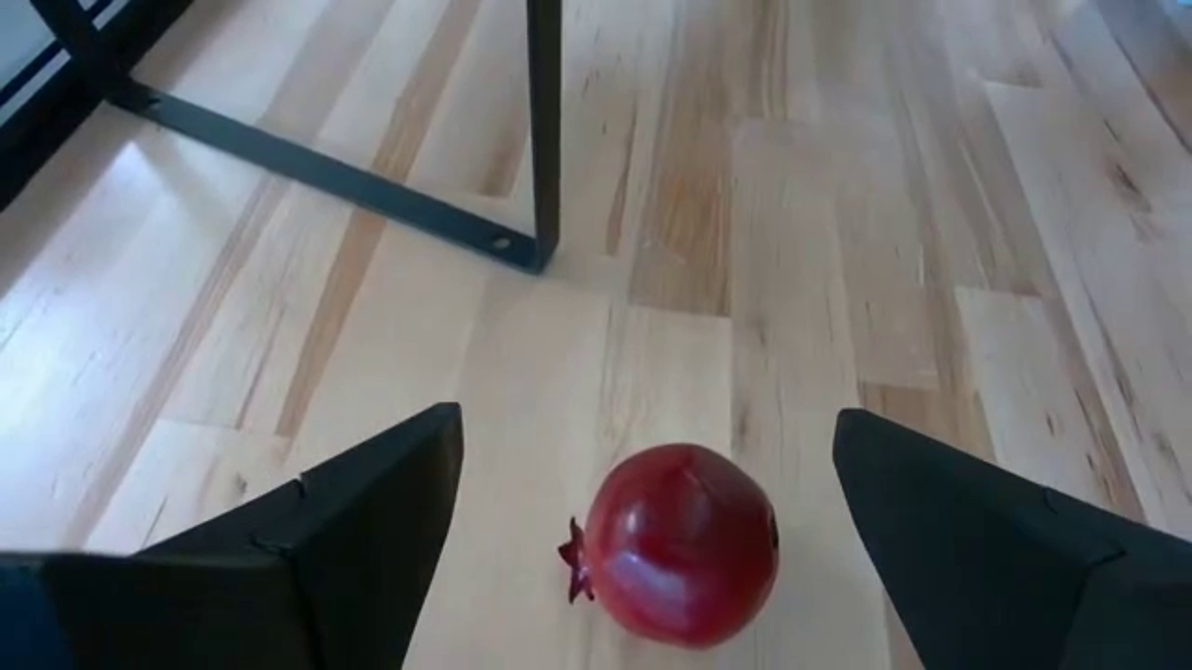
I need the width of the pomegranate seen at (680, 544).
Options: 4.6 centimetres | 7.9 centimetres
4.6 centimetres
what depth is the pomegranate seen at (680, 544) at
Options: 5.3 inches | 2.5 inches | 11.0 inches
5.3 inches
